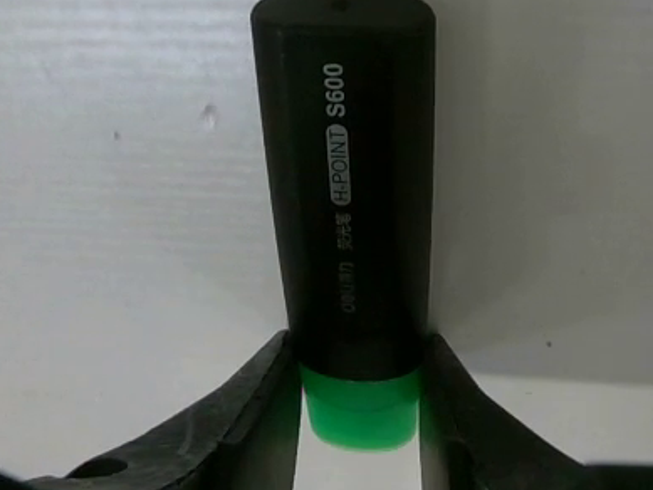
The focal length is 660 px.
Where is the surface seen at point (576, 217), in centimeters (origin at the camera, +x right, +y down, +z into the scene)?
(4.3, -0.5, 11.0)

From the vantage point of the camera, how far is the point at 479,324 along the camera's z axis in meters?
0.14

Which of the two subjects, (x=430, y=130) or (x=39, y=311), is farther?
(x=39, y=311)

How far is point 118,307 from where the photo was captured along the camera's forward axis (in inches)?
5.89

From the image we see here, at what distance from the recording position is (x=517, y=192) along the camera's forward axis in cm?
10.9

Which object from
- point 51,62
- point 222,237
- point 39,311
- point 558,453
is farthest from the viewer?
point 39,311

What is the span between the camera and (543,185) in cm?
10.7

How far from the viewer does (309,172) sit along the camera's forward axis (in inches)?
3.85

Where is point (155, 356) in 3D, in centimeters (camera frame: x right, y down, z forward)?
(-4.1, 2.7, 16.2)

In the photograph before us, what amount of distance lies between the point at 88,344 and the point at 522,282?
10.3cm

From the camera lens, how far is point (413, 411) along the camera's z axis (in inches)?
5.50

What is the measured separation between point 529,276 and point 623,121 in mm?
37

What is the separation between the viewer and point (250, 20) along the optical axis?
0.09 m

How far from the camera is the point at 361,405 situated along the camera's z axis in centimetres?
13.2

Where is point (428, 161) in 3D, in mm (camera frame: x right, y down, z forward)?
(16, -13, 100)

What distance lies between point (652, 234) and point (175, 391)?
12.1cm

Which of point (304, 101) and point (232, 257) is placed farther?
point (232, 257)

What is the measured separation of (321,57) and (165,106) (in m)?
0.03

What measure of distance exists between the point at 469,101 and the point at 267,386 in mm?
56

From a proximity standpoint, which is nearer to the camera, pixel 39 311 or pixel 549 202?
pixel 549 202

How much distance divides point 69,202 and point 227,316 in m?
0.04

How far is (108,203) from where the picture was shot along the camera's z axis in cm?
12.5

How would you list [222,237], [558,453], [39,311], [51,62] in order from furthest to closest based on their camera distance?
[39,311], [222,237], [51,62], [558,453]
